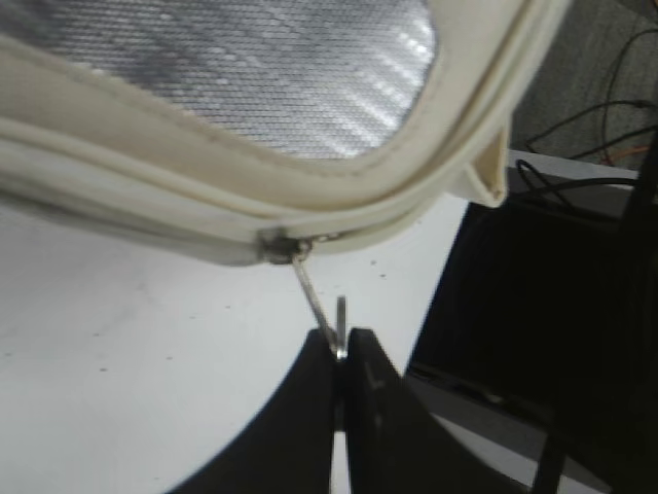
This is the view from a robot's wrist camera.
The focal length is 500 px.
Of the silver slider seen at (279, 248) and point (653, 28), the more remote from the camera is point (653, 28).
The depth of point (656, 83) is 1292 millimeters.
The straight-line distance between the silver slider seen at (279, 248) and point (253, 328) is 140 millimeters.
The depth of point (335, 128) is 107 millimeters.
